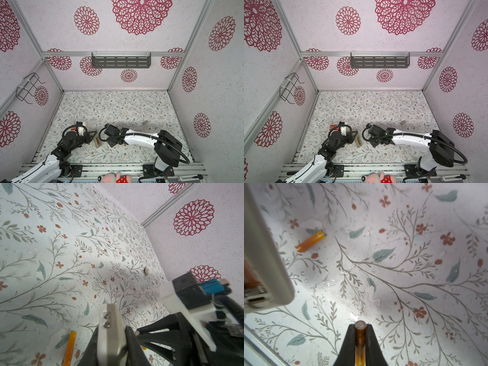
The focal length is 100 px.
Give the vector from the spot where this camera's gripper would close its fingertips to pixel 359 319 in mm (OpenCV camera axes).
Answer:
(-3, 12, 52)

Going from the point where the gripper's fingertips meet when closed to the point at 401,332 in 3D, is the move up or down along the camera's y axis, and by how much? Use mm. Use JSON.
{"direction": "down", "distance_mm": 26}

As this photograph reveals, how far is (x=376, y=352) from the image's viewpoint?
6.4cm

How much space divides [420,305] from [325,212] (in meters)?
0.178

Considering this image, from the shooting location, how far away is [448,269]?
139 millimetres

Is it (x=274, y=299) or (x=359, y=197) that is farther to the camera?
(x=359, y=197)

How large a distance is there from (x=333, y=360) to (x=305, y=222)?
7.67 inches

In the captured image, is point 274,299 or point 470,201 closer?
point 274,299

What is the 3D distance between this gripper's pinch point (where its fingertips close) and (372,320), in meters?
0.055

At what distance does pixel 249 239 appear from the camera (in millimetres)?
58

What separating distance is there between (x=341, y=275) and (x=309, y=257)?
0.177ft

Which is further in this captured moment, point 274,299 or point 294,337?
point 294,337

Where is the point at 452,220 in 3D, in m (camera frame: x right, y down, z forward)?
(0.110, -0.065, 0.135)

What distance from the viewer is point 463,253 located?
137 mm

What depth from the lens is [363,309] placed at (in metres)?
0.146

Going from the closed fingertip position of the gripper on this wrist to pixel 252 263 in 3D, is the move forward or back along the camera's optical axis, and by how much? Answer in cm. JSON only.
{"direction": "back", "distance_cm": 3.0}

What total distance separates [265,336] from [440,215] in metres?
0.302

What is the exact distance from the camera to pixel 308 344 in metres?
0.152

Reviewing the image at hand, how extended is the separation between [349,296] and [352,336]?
72 mm

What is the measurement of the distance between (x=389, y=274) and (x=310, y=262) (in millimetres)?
114

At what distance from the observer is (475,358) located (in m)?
0.144

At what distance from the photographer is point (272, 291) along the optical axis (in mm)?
81

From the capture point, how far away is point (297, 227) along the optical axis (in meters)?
0.143

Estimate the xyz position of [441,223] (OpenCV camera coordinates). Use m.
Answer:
(0.097, -0.062, 0.136)

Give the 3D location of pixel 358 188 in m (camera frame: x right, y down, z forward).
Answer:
(-0.010, -0.110, 0.137)
